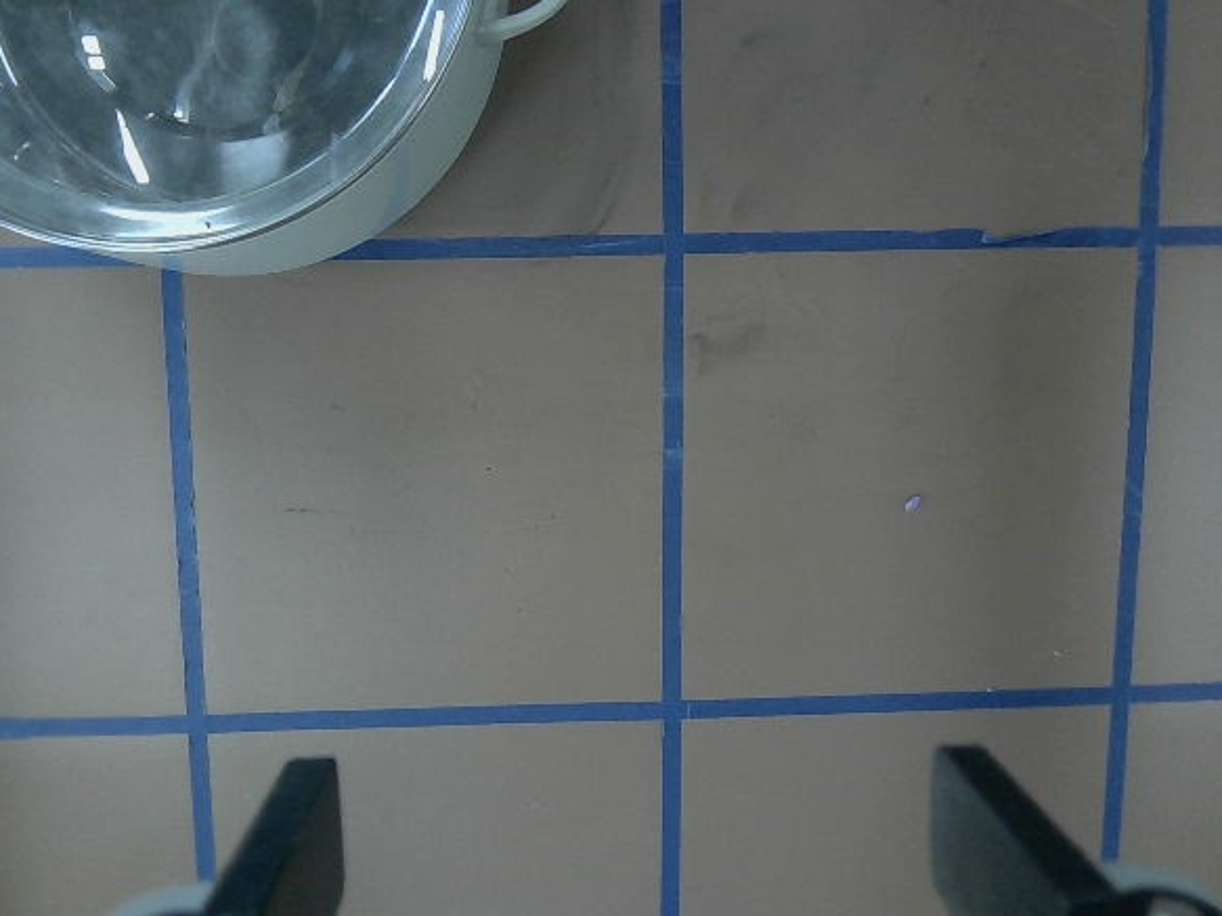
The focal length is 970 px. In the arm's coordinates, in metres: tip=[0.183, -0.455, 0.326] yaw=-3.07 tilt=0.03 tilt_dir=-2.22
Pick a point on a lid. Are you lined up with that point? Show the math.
Lid: at (315, 9)
Where the gripper would land: (569, 484)
Error right in the picture ≈ -0.105 m
Error up in the picture ≈ 0.214 m
Picture right, in the arm's axes = (cos(yaw), sin(yaw)) = (cos(-3.07), sin(-3.07)) = (-0.997, -0.072)
Picture up, in the arm's axes = (-sin(yaw), cos(yaw)) = (0.072, -0.997)
Move = error right * picture right + error up * picture up = -0.105 * (-0.997, -0.072) + 0.214 * (0.072, -0.997) = (0.120, -0.206) m
Target = tip + move = (0.183, -0.455) + (0.120, -0.206) = (0.303, -0.661) m
Length of the move = sqrt(0.120^2 + (-0.206)^2) = 0.238 m
Lined up (within 0.02 m)? 0.238 >= 0.02, so no
